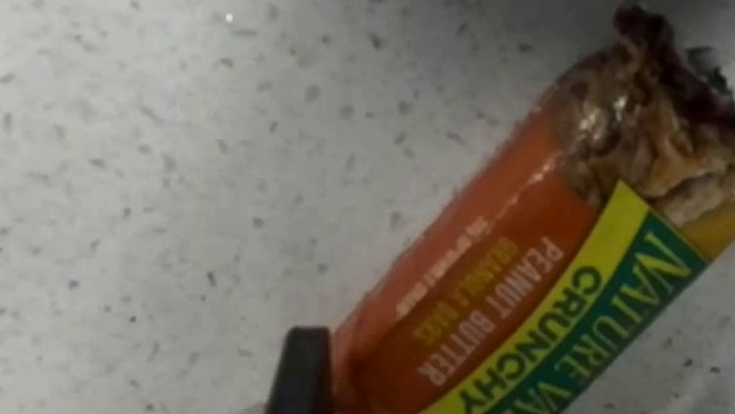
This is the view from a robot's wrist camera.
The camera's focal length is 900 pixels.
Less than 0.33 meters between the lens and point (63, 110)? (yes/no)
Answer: Yes
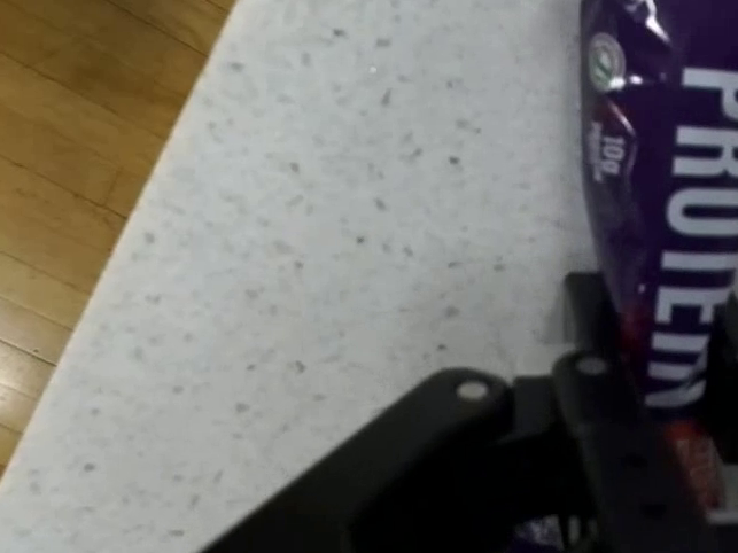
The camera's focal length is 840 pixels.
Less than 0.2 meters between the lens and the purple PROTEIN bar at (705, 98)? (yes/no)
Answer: Yes
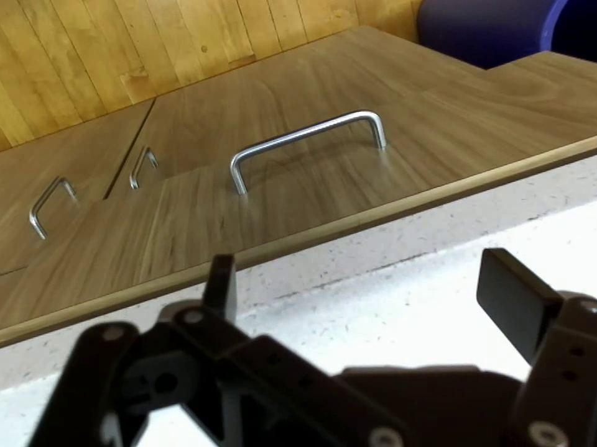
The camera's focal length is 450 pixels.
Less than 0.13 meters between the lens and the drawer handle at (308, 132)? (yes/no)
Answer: No
